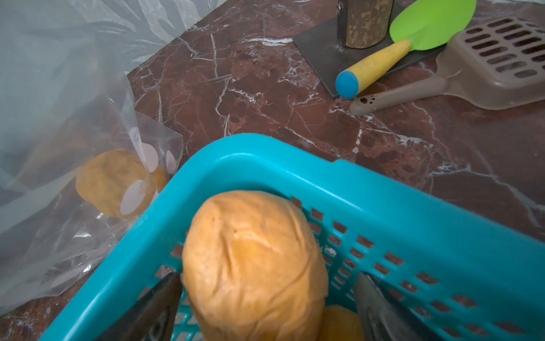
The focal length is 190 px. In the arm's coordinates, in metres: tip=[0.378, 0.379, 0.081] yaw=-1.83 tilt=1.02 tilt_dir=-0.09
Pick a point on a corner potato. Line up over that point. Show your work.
Corner potato: at (253, 251)
Where the gripper would land: (267, 281)
Offset right in the picture ≈ 0.004 m
Offset up in the picture ≈ 0.008 m
Picture right, in the arm's axes = (cos(yaw), sin(yaw)) = (cos(-1.83), sin(-1.83)) = (-0.256, -0.967)
Picture up, in the arm's axes = (-sin(yaw), cos(yaw)) = (0.967, -0.256)
Move = offset right * picture right + offset up * picture up = 0.004 * (-0.256, -0.967) + 0.008 * (0.967, -0.256) = (0.007, -0.006) m
Goal = tip + move = (0.378, 0.379) + (0.007, -0.006) = (0.385, 0.373) m
Distance to move = sqrt(0.007^2 + (-0.006)^2) = 0.009 m
Lined up already (within 0.02 m)? 0.009 < 0.02, so yes
